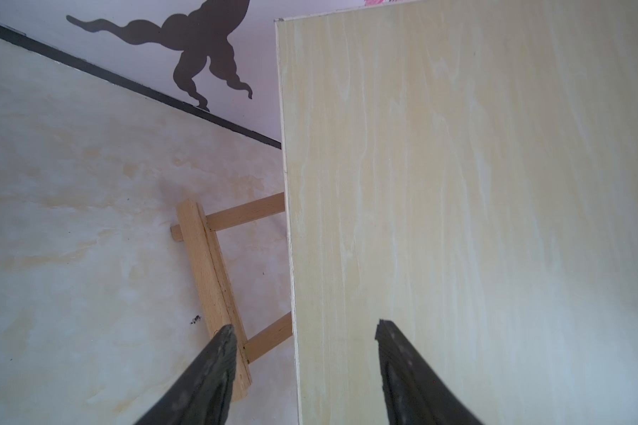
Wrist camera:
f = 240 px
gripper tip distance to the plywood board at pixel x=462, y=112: 18 cm
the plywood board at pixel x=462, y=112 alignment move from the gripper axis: 11 cm to the right and 7 cm up
